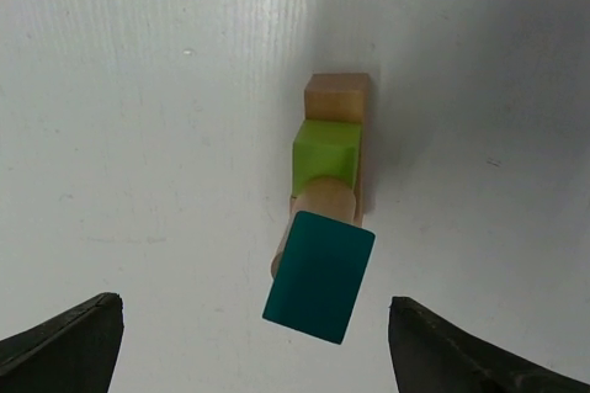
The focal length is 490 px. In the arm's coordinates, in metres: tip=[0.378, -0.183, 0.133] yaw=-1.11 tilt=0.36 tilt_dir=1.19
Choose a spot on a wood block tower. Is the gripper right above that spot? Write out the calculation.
Wood block tower: pixel (328, 198)
Spot straight below the gripper: (295, 207)
Error right in the picture ≈ 0.014 m
Error up in the picture ≈ 0.011 m
Picture right, in the arm's axes = (cos(yaw), sin(yaw)) = (cos(-1.11), sin(-1.11)) = (0.445, -0.896)
Picture up, in the arm's axes = (-sin(yaw), cos(yaw)) = (0.896, 0.445)
Move = error right · picture right + error up · picture up = 0.014 · (0.445, -0.896) + 0.011 · (0.896, 0.445) = (0.016, -0.008) m
Target = tip + move = (0.378, -0.183) + (0.016, -0.008) = (0.394, -0.191) m
Length of the move = √(0.016² + (-0.008)²) = 0.018 m
Lined up (within 0.02 m)? 0.018 < 0.02, so yes
